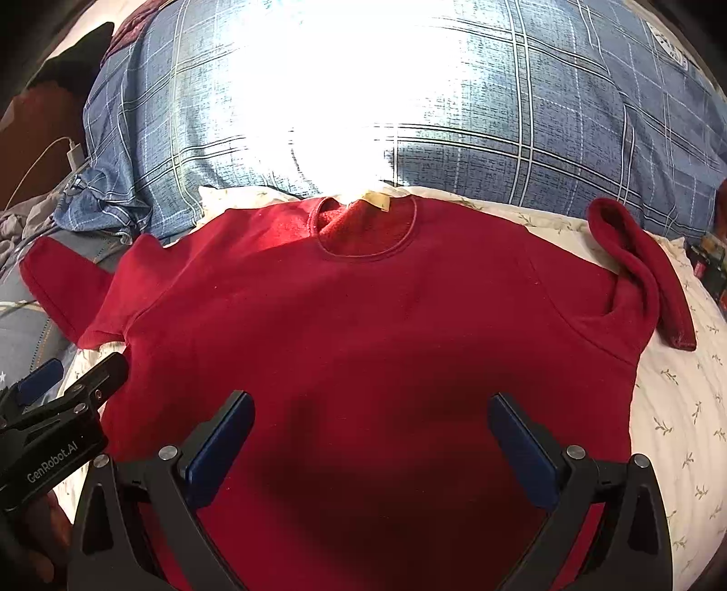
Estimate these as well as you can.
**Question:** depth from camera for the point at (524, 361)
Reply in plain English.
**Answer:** It's roughly 0.140 meters from the lens.

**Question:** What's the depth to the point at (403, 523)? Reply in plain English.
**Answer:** Approximately 0.101 meters.

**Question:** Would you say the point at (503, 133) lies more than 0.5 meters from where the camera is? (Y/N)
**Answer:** N.

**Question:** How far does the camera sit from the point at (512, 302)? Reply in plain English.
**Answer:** Estimated at 0.170 meters.

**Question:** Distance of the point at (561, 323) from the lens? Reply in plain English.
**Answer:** Looks like 0.150 meters.

